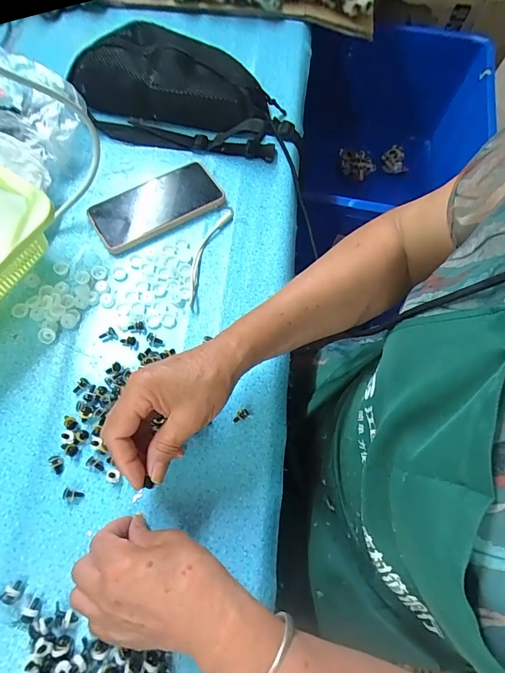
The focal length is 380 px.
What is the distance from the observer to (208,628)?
253mm

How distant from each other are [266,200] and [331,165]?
73.2 cm

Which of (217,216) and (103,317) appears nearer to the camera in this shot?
(103,317)

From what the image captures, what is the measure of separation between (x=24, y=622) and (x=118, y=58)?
23.97 inches

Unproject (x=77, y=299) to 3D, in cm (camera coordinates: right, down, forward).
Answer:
(-19.8, -4.2, 42.4)

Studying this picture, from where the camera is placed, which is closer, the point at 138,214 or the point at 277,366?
the point at 277,366

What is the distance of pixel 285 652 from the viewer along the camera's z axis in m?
0.250

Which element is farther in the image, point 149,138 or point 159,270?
point 149,138

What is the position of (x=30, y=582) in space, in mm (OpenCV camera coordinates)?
(-192, 213, 325)

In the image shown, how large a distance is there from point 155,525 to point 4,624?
0.459 feet

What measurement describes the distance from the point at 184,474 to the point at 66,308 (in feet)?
0.733

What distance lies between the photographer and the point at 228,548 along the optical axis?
0.343m

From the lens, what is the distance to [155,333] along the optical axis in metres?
0.418

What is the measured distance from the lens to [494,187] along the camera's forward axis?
0.249 metres

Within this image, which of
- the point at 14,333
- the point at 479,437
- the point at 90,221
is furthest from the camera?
the point at 90,221

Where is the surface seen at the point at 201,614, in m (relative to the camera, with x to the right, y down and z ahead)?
(-0.035, 0.188, 0.255)

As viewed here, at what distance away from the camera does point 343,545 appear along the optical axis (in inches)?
16.56

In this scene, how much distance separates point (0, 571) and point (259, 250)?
1.343 ft

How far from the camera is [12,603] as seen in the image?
316 mm

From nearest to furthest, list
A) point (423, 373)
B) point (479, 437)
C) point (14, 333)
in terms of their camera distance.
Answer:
point (479, 437) → point (423, 373) → point (14, 333)

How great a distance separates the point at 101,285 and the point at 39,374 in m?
0.118

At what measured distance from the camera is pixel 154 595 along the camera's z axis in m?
0.256

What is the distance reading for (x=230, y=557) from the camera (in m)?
0.340
